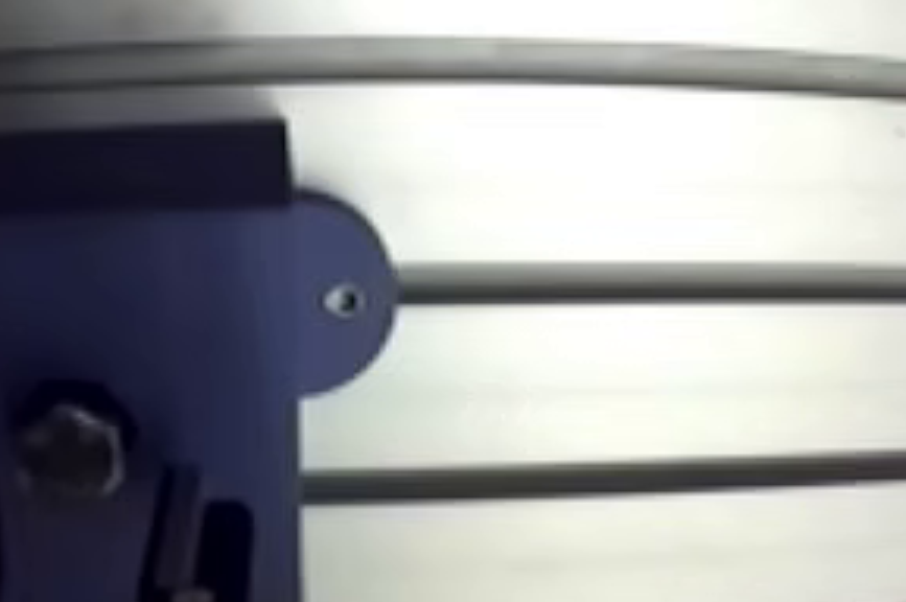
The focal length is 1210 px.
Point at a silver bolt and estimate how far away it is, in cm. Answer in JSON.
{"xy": [73, 446], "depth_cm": 19.1}
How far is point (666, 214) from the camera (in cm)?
25.6
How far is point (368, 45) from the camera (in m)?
0.247
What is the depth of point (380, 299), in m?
0.247
